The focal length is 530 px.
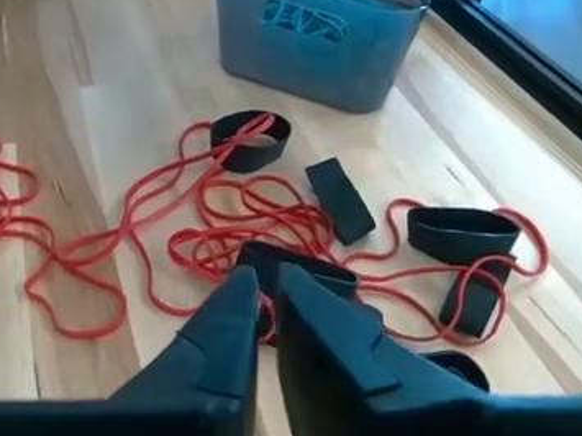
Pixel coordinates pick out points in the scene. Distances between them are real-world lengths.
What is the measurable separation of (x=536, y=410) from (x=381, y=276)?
0.246 meters

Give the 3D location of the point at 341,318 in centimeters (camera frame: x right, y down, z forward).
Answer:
(0.7, 1.5, 8.1)

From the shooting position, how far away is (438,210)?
0.291 m

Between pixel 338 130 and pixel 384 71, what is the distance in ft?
0.153

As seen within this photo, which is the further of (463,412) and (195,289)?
(195,289)

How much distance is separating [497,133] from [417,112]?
0.177ft

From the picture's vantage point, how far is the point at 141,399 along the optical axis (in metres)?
0.056

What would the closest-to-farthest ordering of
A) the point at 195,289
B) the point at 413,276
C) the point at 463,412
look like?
the point at 463,412
the point at 195,289
the point at 413,276

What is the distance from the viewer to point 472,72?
1.399ft

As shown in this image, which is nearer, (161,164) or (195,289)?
(195,289)

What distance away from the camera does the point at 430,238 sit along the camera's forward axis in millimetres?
282

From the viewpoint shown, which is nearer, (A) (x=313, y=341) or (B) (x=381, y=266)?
(A) (x=313, y=341)

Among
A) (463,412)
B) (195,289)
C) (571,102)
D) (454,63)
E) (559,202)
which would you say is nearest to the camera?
(463,412)

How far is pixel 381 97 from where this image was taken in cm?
36.8

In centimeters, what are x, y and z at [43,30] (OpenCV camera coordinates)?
(-19.2, -14.6, 38.6)

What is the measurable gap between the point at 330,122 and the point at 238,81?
0.074 m

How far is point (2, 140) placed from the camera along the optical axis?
303mm

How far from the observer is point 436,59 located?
0.433 meters

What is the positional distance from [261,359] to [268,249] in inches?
2.02

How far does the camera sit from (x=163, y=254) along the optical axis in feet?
0.878

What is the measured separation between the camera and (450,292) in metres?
0.270

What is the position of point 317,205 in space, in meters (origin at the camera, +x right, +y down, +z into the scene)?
(0.014, -0.007, 0.306)

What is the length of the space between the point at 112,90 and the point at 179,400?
12.96 inches
